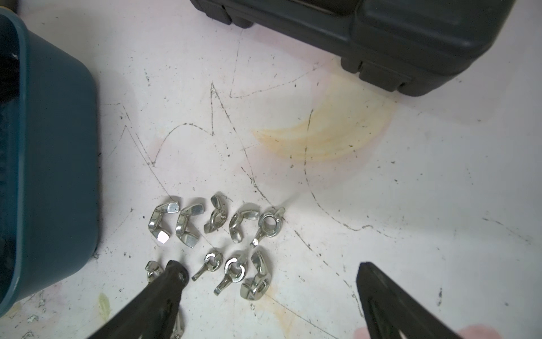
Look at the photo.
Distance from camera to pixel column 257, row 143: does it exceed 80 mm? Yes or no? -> yes
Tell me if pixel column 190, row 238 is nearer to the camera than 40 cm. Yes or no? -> yes
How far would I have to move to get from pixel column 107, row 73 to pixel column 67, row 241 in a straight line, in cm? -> ~17.0 cm
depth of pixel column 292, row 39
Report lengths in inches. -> That's 7.0 in.
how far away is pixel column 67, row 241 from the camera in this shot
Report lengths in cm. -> The camera is 16.9 cm from pixel column 67, row 241.
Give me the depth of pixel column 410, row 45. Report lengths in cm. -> That's 10.7 cm.
